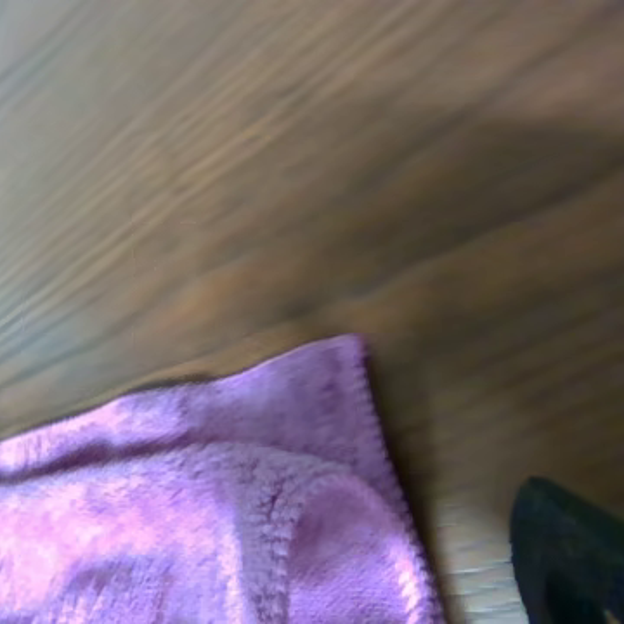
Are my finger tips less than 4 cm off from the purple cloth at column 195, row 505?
no
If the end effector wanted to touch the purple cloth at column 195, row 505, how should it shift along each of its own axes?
left: 1.2 cm / down: 4.5 cm / forward: 5.0 cm
